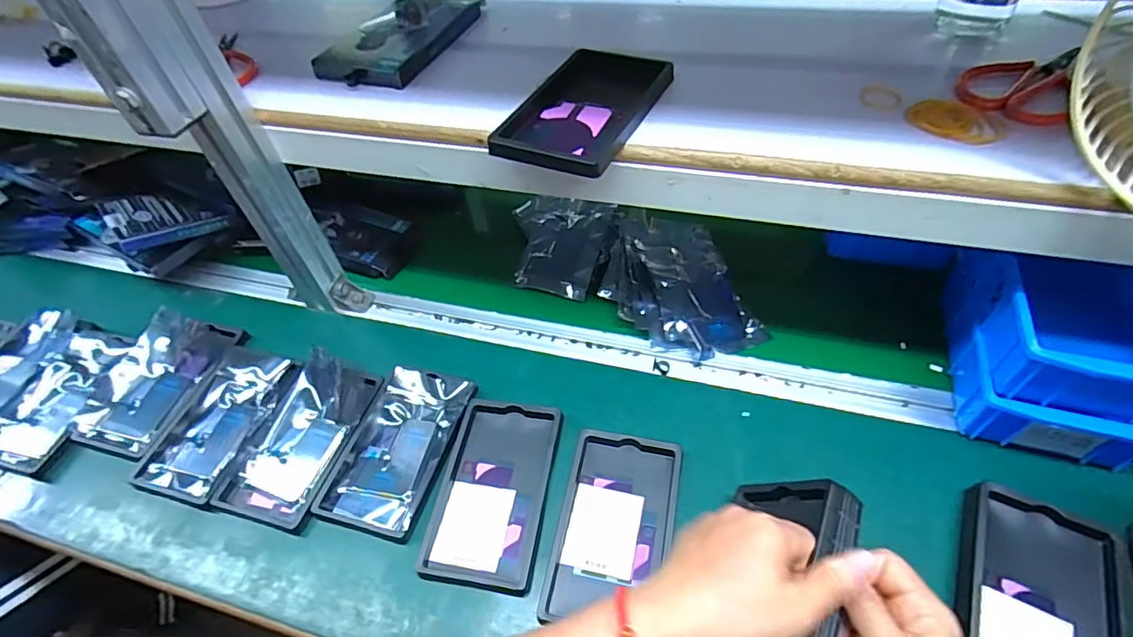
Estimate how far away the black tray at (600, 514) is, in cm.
45.2
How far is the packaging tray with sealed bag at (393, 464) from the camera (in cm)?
51.3
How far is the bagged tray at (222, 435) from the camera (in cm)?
54.2
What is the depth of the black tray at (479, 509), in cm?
47.7
